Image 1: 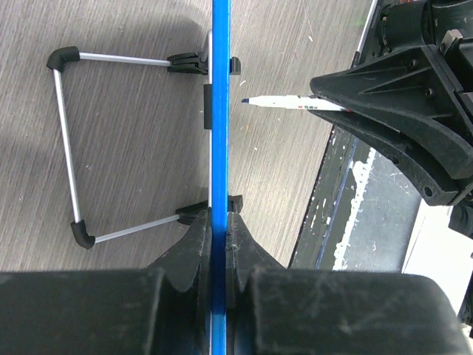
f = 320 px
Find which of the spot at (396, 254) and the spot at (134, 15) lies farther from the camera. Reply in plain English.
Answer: The spot at (396, 254) is the more distant one.
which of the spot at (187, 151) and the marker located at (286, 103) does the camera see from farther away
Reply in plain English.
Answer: The spot at (187, 151) is the farther one.
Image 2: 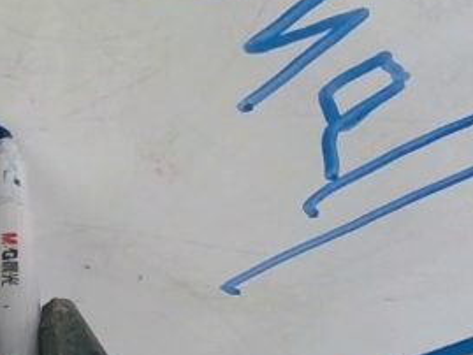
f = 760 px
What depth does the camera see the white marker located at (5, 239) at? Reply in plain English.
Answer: 13.9 centimeters or so.
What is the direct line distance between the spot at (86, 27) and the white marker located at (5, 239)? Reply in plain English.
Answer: ~5.1 centimeters
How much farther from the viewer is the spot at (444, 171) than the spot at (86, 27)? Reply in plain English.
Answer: Around 3.5 centimeters deeper.
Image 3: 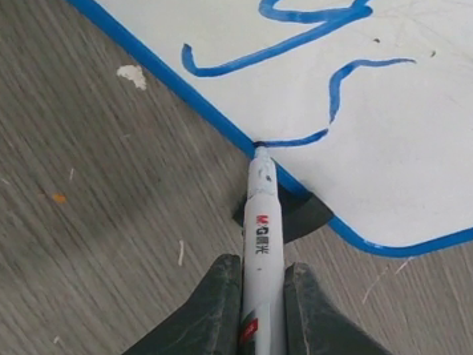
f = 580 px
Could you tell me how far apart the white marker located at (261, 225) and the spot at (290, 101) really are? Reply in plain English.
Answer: Roughly 4.3 centimeters.
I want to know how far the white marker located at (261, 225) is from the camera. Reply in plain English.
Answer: Maybe 14.5 centimeters.
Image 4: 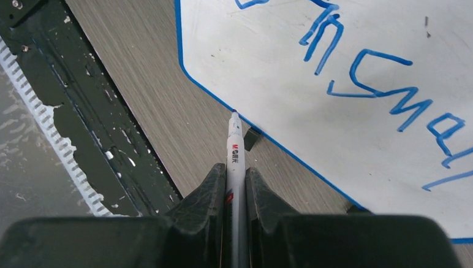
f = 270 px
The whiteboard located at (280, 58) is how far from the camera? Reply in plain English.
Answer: Around 19.1 centimeters.
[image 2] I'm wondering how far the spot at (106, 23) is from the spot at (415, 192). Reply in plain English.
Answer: Close to 8.7 centimeters.
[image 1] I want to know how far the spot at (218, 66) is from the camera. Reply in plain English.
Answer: The spot at (218, 66) sits about 10.3 centimeters away.
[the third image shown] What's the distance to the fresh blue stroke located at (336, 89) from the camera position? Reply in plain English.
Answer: The camera is 16.2 centimeters from the fresh blue stroke located at (336, 89).
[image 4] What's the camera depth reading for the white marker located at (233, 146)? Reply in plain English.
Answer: Roughly 14.6 centimeters.
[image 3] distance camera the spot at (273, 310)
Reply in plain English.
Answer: About 11.9 centimeters.
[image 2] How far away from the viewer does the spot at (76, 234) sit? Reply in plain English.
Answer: 19.7 centimeters.
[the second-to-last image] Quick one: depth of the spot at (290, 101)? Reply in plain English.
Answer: About 16.9 centimeters.
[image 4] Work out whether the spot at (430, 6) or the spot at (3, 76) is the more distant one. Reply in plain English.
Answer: My answer is the spot at (3, 76).
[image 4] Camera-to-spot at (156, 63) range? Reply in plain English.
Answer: The spot at (156, 63) sits about 32.3 centimeters away.
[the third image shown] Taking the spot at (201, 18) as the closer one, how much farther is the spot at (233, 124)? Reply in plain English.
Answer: About 2.7 centimeters further away.
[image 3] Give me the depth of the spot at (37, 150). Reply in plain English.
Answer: 18.4 centimeters.
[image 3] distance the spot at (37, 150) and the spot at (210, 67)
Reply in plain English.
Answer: Estimated: 6.2 centimeters.
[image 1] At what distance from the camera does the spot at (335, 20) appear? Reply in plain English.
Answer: Close to 42.9 centimeters.
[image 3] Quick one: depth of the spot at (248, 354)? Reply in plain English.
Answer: Close to 10.9 centimeters.
